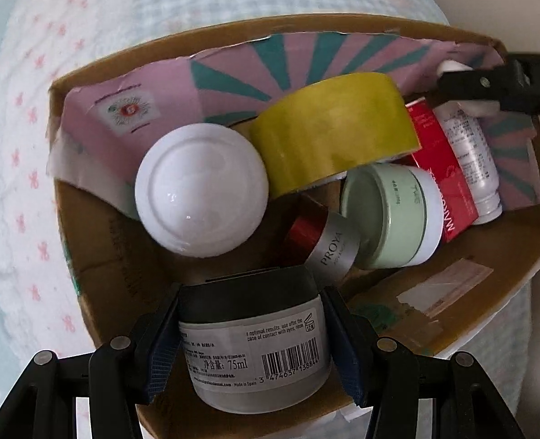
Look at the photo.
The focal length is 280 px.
Need to know the nearer one: the grey jar at x=255, y=346 or the yellow tape roll at x=336, y=133.
the grey jar
Please report how much more distance separates the camera from pixel x=429, y=19 than from pixel x=150, y=327. Give it in inches.
Approximately 6.6 in.
Give the 3D distance separating the yellow tape roll at x=336, y=133 and pixel x=150, y=327. Give it in inches.
Just about 4.5 in.
What's the camera depth reading for pixel x=307, y=24 (inches)?
Roughly 4.2 in.
Give me the direct distance from pixel x=95, y=225 to the grey jar at x=255, y=346. Give it in inches.
~3.4 in
